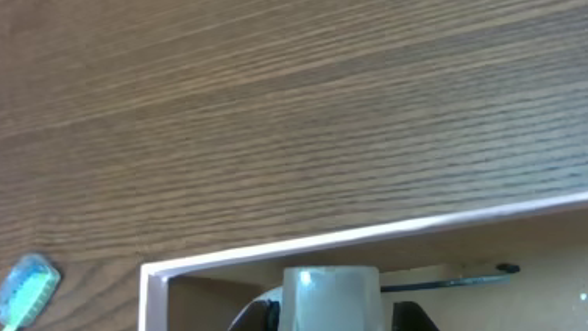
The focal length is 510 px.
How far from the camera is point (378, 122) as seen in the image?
25.2cm

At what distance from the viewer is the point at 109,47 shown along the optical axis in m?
0.338

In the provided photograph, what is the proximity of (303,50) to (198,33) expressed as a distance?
0.240 ft

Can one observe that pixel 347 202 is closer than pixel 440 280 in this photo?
No

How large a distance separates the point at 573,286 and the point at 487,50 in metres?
0.115

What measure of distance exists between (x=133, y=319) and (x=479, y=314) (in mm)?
175

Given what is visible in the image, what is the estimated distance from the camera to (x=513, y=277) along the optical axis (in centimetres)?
20.6

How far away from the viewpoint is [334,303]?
0.274 feet

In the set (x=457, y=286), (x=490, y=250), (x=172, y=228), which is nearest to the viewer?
(x=490, y=250)

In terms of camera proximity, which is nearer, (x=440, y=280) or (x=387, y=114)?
(x=440, y=280)

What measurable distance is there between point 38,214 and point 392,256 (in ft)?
0.783

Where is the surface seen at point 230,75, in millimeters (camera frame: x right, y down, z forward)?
(-36, -52, 295)

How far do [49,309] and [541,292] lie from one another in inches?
10.19

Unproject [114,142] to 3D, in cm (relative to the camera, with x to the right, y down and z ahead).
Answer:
(-10.7, -1.4, 31.4)

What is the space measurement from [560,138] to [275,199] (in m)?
0.139

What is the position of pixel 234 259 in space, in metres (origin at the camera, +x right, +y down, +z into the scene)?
(-0.017, 0.027, 0.147)

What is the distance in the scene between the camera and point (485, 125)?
0.757 ft

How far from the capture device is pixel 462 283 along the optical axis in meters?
0.213

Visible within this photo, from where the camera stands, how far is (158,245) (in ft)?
0.924

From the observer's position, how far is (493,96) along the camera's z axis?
0.233m

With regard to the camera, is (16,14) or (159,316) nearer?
(159,316)

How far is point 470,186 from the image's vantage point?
0.742 feet

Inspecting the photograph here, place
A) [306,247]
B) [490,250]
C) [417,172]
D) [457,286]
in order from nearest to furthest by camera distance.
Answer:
[306,247], [490,250], [457,286], [417,172]
